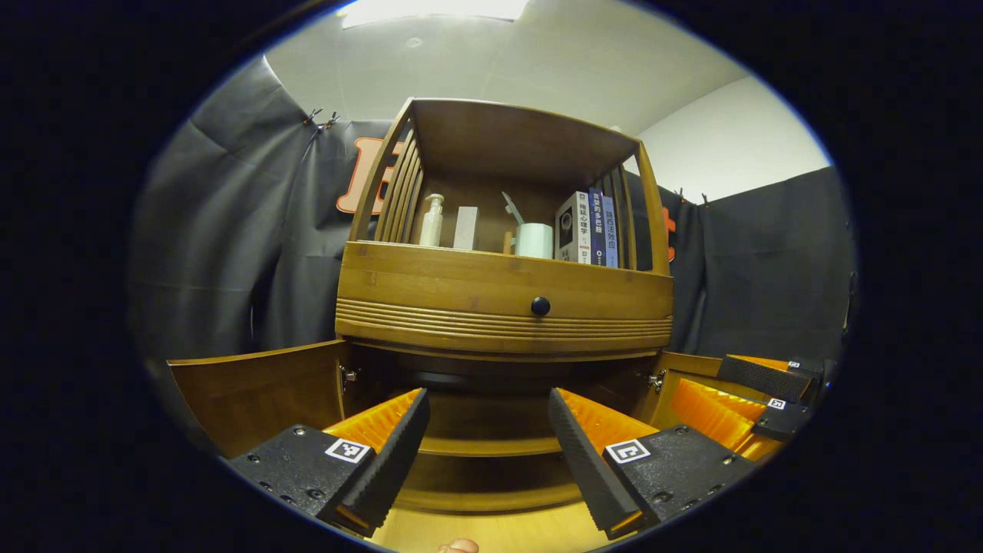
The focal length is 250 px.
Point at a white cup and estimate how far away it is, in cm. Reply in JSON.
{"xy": [534, 233], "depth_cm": 45.3}
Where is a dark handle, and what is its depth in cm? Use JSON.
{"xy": [541, 304], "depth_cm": 28.8}
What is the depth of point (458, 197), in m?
0.684
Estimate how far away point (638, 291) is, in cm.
32.3
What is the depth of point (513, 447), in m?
0.328
